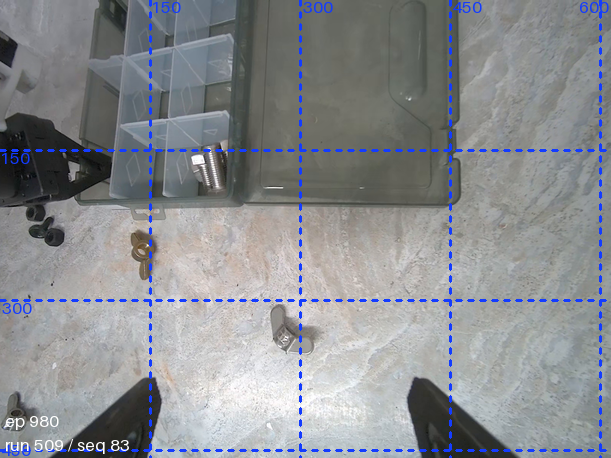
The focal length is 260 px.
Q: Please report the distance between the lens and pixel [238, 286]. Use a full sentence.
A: The z-distance from the camera to pixel [238, 286] is 0.27 meters.
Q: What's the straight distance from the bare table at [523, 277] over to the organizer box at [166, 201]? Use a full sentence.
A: Measured point to point, the bare table at [523, 277] and the organizer box at [166, 201] are 0.33 meters apart.
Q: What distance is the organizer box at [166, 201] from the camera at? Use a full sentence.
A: The z-distance from the camera to the organizer box at [166, 201] is 0.25 meters.
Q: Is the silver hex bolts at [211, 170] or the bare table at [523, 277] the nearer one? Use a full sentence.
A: Of the silver hex bolts at [211, 170] and the bare table at [523, 277], the shallower in depth is the bare table.
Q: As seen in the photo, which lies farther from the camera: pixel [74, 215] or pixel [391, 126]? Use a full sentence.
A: When pixel [74, 215] and pixel [391, 126] are compared by camera distance, the farther is pixel [74, 215].
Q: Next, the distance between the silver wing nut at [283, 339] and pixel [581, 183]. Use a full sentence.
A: The silver wing nut at [283, 339] and pixel [581, 183] sit about 0.28 meters from each other.
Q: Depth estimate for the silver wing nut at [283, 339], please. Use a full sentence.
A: In camera coordinates, the silver wing nut at [283, 339] has a depth of 0.24 meters.
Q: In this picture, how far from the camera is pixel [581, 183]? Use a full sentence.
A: The z-distance from the camera to pixel [581, 183] is 0.23 meters.
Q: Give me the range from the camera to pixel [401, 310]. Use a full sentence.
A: In this image, the depth of pixel [401, 310] is roughly 0.24 meters.
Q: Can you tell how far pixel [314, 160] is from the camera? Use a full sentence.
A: Measured from the camera, pixel [314, 160] is 0.28 meters away.
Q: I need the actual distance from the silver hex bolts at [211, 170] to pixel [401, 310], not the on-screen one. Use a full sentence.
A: Pixel [401, 310] lies at a distance from the silver hex bolts at [211, 170] of about 0.24 meters.
